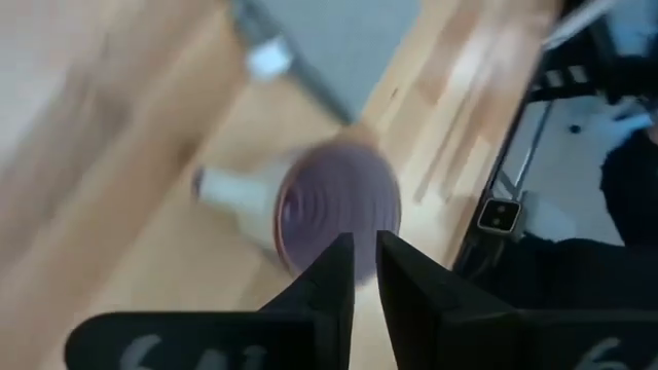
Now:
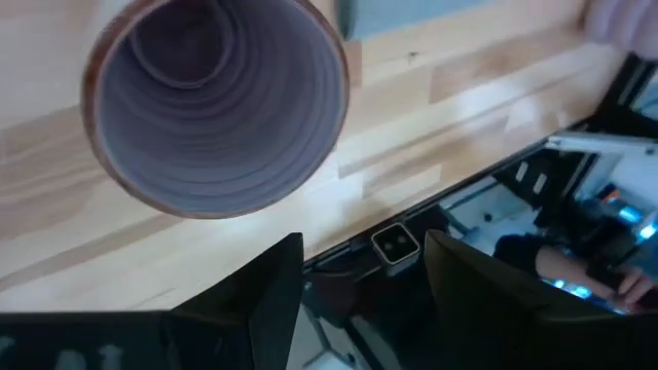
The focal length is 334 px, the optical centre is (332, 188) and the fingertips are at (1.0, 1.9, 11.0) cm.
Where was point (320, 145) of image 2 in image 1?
[392, 192]
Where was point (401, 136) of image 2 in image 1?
[434, 142]
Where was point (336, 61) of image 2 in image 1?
[365, 148]
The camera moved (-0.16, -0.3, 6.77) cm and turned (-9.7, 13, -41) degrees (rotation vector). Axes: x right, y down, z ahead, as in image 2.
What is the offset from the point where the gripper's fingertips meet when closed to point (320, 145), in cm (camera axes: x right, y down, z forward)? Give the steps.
Match in image 1: (392, 192)
Lens distortion: small
Corrected for the turn = (392, 192) rotated by (9.7, -13, 41) degrees = (324, 152)
Disparity in y = 152 - 145 = 7 px, too small to triangulate
Depth by eye ≈ 13.9 cm
Right of the camera = (x - centre x) * depth / focal length = (320 - 332) * 13.9 / 334 = -0.5 cm
Down from the camera = (y - centre y) * depth / focal length = (145 - 188) * 13.9 / 334 = -1.8 cm
Offset = (right, down, depth) - fingertips = (-0.5, -1.8, 13.9) - (1.0, 1.9, 11.0) = (-1.5, -3.7, 2.9) cm
Between the fingers? no
